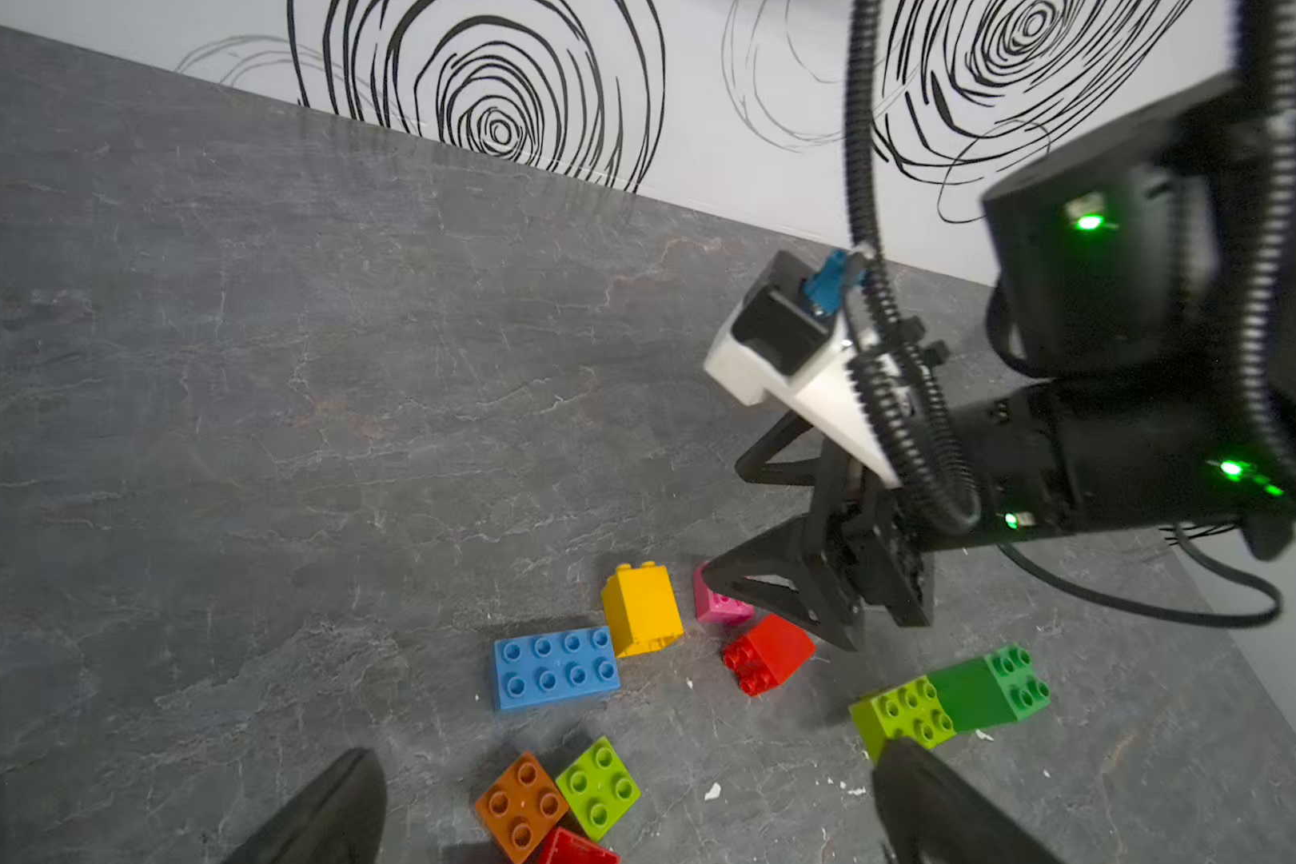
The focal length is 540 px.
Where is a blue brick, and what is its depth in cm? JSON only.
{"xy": [557, 666], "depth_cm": 27.9}
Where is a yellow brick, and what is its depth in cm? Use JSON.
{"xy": [637, 594], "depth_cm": 30.2}
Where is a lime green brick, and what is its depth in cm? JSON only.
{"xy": [898, 714], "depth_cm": 29.1}
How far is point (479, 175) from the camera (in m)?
0.48
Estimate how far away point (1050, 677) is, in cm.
43.5
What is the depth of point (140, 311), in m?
0.31
